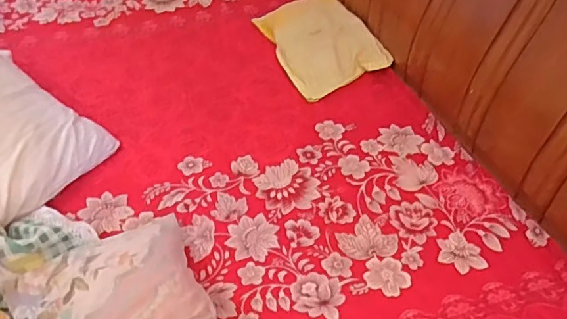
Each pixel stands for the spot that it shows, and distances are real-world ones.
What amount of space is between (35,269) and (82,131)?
0.27m

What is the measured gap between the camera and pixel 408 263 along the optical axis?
79.9 centimetres

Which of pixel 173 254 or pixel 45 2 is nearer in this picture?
pixel 173 254

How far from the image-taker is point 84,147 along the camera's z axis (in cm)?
88.9

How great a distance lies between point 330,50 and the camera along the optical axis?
1.16 m

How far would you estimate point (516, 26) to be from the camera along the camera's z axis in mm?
822

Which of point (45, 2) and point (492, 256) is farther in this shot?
point (45, 2)

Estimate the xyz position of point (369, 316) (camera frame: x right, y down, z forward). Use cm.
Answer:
(12.8, 23.4, 73.3)

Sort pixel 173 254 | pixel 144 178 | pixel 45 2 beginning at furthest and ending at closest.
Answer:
pixel 45 2 → pixel 144 178 → pixel 173 254

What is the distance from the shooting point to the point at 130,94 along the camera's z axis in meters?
1.08

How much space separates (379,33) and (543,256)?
60.6 cm

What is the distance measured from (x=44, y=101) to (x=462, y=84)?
78.5 cm

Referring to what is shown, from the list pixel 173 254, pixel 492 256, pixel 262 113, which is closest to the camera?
pixel 173 254

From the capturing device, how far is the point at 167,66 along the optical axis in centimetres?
117.2

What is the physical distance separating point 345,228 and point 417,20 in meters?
0.49

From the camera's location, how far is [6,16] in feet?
4.10

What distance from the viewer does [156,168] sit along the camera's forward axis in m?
0.93

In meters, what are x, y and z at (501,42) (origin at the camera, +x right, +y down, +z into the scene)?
(0.377, -0.202, 0.853)

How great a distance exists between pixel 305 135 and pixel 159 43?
1.587ft

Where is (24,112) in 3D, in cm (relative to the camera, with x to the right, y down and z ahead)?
(-44.5, -8.1, 84.5)

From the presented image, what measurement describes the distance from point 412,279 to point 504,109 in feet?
1.13

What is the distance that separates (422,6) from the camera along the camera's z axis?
1031 mm

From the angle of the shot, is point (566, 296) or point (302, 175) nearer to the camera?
point (566, 296)
